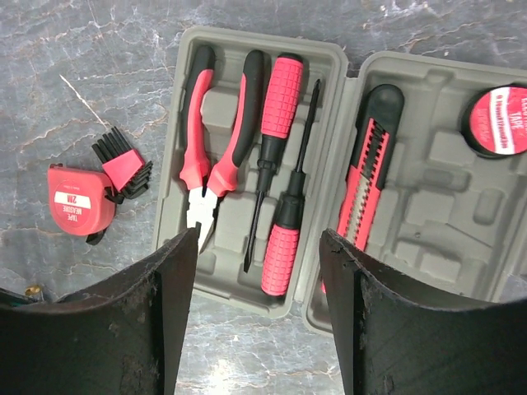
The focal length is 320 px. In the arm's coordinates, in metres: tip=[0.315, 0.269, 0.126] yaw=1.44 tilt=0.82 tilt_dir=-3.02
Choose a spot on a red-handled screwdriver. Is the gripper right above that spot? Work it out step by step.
Red-handled screwdriver: pixel (282, 244)
Going straight down, the gripper lands at: (288, 211)
Error right in the image ≈ -0.004 m
Error up in the image ≈ -0.025 m
Image right, in the arm's axes = (cos(yaw), sin(yaw)) = (cos(1.44), sin(1.44)) = (0.130, 0.991)
Image up, in the arm's axes = (-sin(yaw), cos(yaw)) = (-0.991, 0.130)
Move = error right * image right + error up * image up = -0.004 * (0.130, 0.991) + (-0.025) * (-0.991, 0.130) = (0.024, -0.007) m
Goal = tip + move = (0.315, 0.269) + (0.024, -0.007) = (0.339, 0.262) m
Distance to move = sqrt(0.024^2 + (-0.007)^2) = 0.025 m
Lined up (within 0.02 m)? 0.025 >= 0.02, so no
